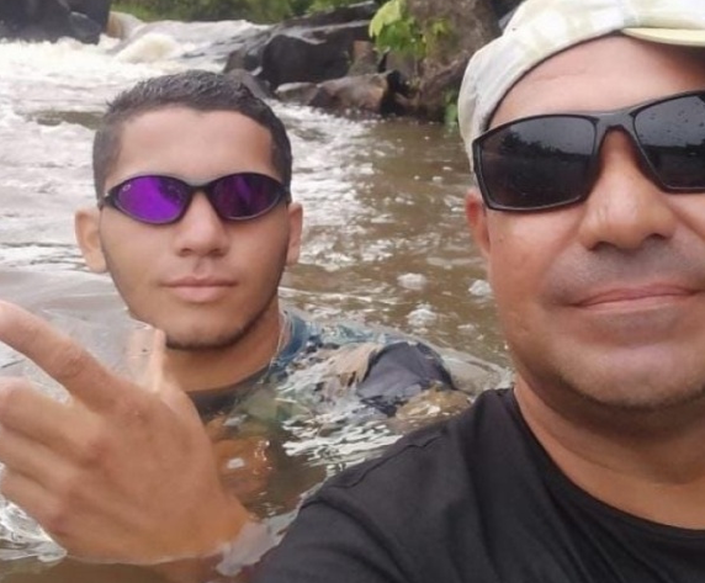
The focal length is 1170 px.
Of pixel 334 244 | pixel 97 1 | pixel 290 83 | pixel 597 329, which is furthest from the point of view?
pixel 97 1

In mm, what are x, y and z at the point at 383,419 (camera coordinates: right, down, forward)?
(77, 313, 2876)

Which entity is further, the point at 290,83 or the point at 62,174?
the point at 290,83

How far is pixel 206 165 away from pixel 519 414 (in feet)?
4.55

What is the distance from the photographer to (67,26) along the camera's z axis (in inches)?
1016

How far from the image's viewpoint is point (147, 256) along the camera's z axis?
280 cm

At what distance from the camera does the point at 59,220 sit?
20.0 ft

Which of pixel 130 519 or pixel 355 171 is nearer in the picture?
pixel 130 519

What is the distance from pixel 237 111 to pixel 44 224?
3.19m

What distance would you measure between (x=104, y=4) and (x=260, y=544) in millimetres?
26815

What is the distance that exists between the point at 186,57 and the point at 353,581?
1933 centimetres

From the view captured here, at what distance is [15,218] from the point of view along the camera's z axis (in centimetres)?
607

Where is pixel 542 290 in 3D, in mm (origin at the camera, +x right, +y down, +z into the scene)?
(251, -2, 1538)

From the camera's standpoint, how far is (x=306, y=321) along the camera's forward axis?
3.29 meters

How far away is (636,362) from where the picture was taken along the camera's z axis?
1461 millimetres

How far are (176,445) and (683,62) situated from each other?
986 millimetres

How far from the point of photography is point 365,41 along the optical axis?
15670 millimetres

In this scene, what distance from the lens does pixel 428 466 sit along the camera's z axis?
154 cm

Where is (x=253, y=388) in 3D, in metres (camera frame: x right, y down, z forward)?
(-0.25, 0.24, 2.95)

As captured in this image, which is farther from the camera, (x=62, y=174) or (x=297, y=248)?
(x=62, y=174)

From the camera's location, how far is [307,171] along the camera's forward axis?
8.01 meters

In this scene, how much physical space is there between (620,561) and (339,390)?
5.09 feet

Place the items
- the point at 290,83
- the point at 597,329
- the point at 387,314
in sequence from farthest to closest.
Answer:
the point at 290,83
the point at 387,314
the point at 597,329
